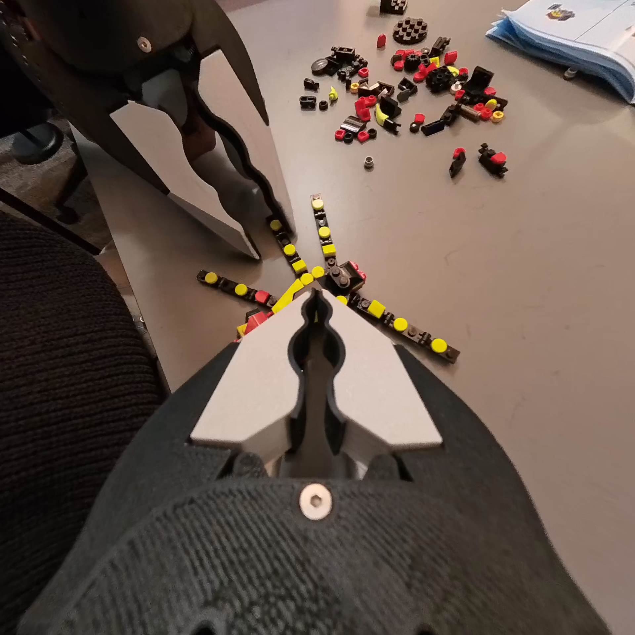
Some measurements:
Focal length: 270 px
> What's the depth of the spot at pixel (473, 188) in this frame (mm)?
roughly 196 millimeters
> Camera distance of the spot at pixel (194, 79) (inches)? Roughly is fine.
roughly 6 inches
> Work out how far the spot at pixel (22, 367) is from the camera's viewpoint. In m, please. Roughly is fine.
roughly 0.14 meters
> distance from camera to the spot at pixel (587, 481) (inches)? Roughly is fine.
roughly 5 inches
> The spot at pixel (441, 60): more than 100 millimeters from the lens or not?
yes
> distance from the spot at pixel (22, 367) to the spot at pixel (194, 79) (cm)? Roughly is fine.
roughly 19 centimeters
